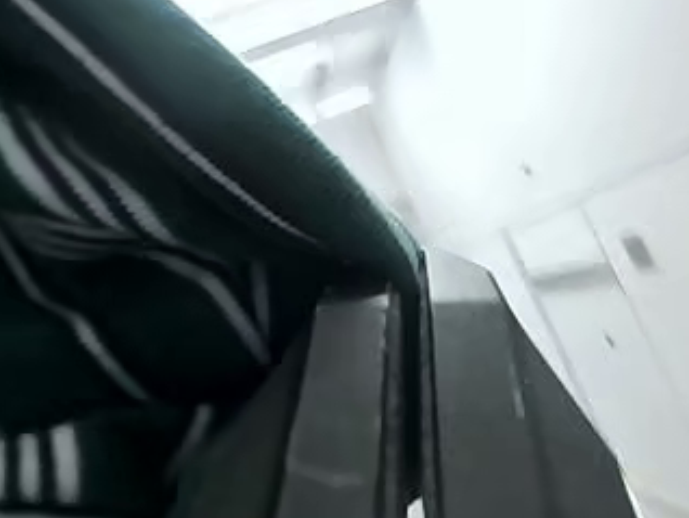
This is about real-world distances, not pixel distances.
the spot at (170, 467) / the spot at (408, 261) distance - 4 cm
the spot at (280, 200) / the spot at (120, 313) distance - 3 cm
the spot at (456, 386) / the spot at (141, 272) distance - 5 cm
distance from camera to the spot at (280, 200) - 8 cm
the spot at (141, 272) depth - 9 cm
